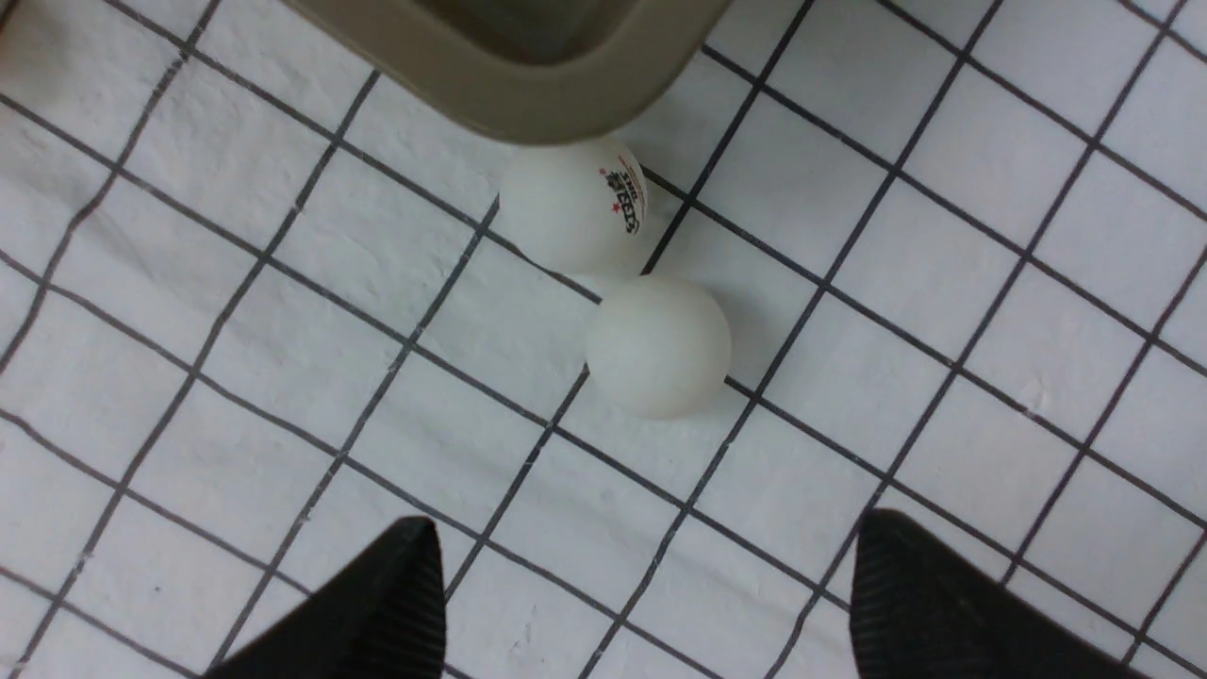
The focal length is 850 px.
- 60 mm: is the plain ball at (660, 345) wider than that?
= No
- At what distance from the camera does the plain ball at (660, 345) appear in millimeters?
= 229
